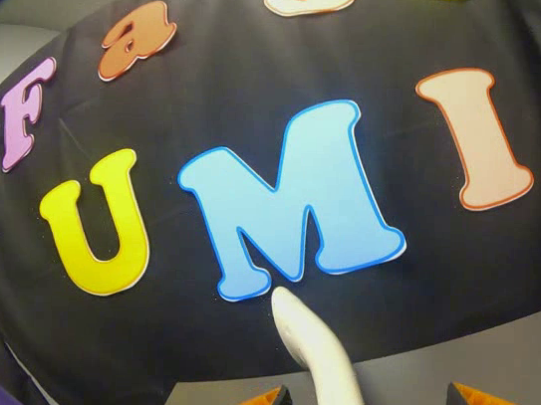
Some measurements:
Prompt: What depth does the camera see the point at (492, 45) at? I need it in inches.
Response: About 19 inches.

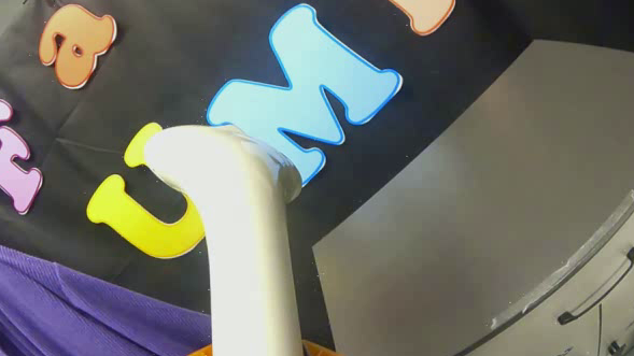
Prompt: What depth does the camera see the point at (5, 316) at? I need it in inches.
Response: About 9 inches.

